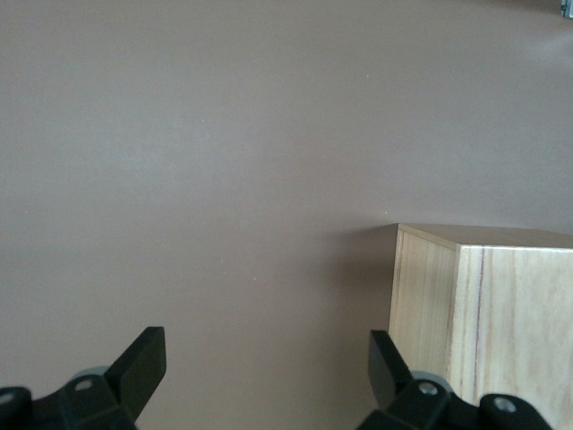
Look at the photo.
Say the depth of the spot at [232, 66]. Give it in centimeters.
58.4 centimeters
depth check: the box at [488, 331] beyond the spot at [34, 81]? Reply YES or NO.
NO
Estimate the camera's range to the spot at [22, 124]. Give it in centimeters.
57.9 centimeters
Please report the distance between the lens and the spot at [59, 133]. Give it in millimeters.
583 millimeters
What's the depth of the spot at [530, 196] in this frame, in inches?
24.6 inches
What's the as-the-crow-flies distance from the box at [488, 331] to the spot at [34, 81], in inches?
30.6 inches
